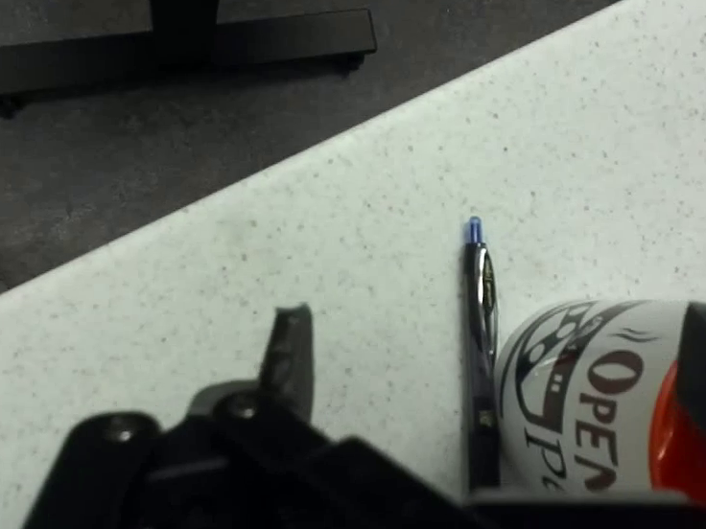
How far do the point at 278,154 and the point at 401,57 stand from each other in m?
0.276

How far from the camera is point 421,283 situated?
10.45 inches

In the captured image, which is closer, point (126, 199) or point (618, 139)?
point (618, 139)

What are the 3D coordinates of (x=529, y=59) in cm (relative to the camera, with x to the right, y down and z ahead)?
(7.2, -8.3, 28.3)

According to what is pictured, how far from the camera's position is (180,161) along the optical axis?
1129 mm

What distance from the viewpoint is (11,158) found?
1078mm

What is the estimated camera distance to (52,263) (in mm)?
1086

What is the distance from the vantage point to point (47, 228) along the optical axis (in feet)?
3.565

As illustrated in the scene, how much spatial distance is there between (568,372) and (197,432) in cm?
14.0

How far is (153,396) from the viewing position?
0.241 metres

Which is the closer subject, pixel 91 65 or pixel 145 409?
pixel 145 409

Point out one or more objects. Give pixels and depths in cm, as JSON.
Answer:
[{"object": "pen", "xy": [482, 332], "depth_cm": 26.7}]

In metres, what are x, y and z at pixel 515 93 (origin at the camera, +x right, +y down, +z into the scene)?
(0.065, -0.069, 0.280)

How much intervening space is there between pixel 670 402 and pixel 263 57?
98.0 cm

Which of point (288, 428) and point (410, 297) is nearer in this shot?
point (288, 428)

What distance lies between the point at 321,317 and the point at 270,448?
0.494 ft

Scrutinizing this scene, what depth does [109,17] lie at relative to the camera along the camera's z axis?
3.663ft

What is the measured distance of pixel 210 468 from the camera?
113 millimetres
